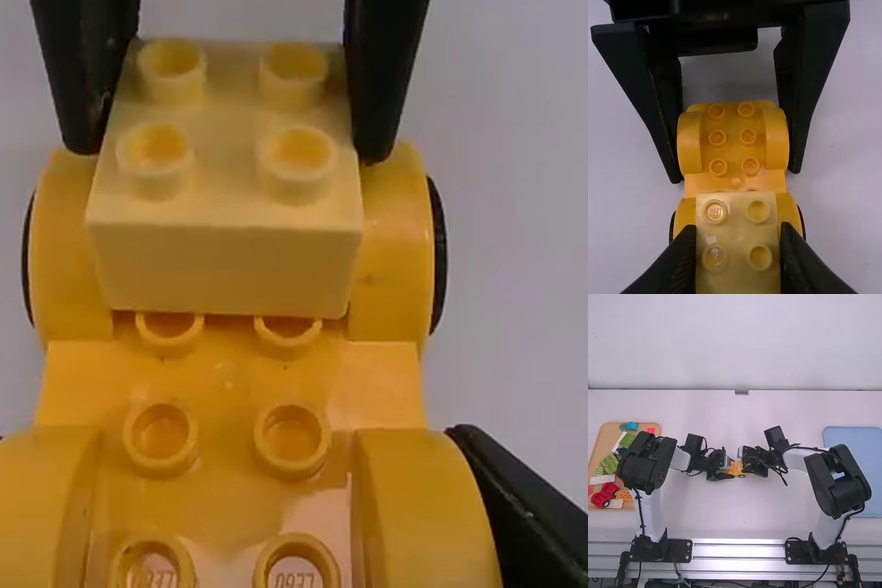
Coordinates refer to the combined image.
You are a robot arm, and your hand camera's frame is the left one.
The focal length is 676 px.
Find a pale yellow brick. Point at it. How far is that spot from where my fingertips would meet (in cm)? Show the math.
Where the fingertips would meet: pixel (232, 468), depth ≈ 9.5 cm
Pale yellow brick: pixel (224, 236), depth ≈ 7.8 cm
Forward = object depth − fingertip depth = 7.8 − 9.5 = -1.7 cm
Right of the fingertips ≈ -0.1 cm
Down from the fingertips ≈ -3.3 cm
Total distance = √(forward² + right² + down²) = √((-1.7)² + (-0.1)² + (-3.3)²) = 3.7 cm
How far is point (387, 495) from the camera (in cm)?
7.2
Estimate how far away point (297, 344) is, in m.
0.09
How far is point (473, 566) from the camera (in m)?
0.07
